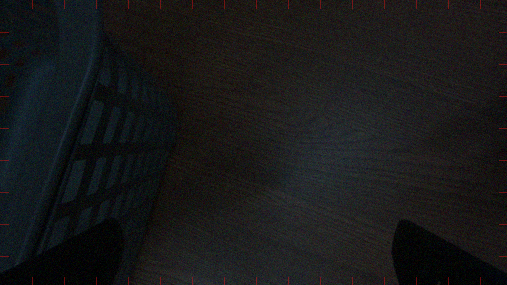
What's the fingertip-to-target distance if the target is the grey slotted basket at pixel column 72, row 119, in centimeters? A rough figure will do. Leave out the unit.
11
